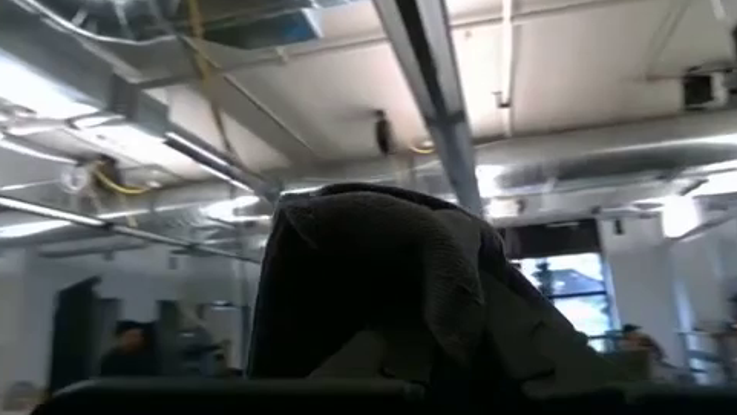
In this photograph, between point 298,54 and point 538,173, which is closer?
point 298,54

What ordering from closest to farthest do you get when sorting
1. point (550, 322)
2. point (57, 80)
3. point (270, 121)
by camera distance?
point (550, 322), point (57, 80), point (270, 121)

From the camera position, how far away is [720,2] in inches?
103.79

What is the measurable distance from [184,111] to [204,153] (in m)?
0.355

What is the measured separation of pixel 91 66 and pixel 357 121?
1.758 metres

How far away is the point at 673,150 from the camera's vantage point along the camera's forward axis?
381.4cm

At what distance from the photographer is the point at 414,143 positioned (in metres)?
4.103

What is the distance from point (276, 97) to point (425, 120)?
155.1 centimetres

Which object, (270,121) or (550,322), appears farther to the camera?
(270,121)

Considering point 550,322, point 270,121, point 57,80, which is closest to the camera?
point 550,322

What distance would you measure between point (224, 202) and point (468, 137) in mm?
2754

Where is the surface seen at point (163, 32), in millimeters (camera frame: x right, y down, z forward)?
(-834, -713, 2050)

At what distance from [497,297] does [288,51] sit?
3.074 meters

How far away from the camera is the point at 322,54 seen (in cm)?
298.0

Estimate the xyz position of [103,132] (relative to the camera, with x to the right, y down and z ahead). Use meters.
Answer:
(-1.657, -0.473, 3.193)

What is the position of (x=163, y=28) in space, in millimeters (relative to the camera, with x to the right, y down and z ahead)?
(-827, -725, 2031)

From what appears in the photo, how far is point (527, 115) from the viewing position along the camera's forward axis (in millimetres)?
3824

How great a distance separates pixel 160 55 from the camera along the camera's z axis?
2978 millimetres

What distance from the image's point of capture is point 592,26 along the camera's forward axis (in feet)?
9.321

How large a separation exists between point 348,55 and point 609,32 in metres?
1.588

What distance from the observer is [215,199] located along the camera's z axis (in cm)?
453.3

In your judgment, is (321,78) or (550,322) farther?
(321,78)

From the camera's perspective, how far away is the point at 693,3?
2643mm
